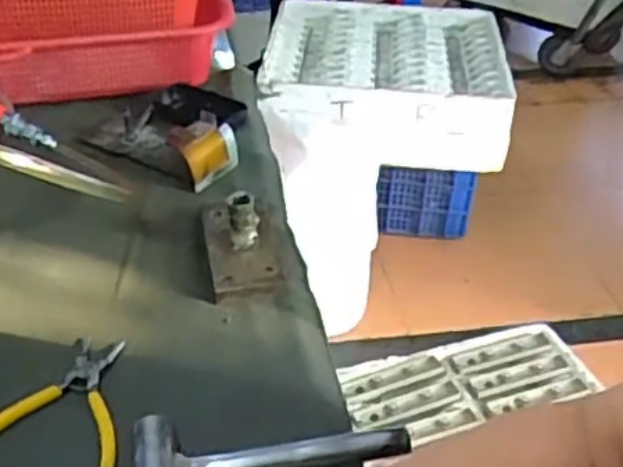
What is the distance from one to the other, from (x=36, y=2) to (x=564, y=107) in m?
2.04

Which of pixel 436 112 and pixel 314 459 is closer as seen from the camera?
pixel 314 459

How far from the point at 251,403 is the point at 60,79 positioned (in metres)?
0.50

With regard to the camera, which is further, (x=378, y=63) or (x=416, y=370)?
(x=378, y=63)

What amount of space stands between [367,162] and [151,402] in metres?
1.11

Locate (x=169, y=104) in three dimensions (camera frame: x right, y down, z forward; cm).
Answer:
(-16.0, -14.6, 89.4)

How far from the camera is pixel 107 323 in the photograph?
24.43 inches

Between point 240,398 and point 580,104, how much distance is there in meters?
2.34

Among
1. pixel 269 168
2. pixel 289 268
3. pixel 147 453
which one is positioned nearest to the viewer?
pixel 147 453

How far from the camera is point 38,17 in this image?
85.4 cm

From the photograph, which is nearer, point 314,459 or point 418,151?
point 314,459

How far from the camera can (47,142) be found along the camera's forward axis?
30.12 inches

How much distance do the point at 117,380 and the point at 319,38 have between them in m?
1.49

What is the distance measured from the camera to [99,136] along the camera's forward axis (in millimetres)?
848

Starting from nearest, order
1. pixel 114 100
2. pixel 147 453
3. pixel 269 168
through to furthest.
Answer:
1. pixel 147 453
2. pixel 269 168
3. pixel 114 100

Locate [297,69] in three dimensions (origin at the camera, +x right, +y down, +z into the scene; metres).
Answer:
(-0.031, -0.367, 1.779)

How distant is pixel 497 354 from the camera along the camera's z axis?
1.16 meters

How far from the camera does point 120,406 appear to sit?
1.810ft

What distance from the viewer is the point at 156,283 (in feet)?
2.17

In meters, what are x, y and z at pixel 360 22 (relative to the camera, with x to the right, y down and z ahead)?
(0.124, -0.539, 2.028)

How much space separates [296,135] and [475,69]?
0.65 m

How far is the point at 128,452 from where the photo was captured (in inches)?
20.52

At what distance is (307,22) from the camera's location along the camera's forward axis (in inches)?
77.34
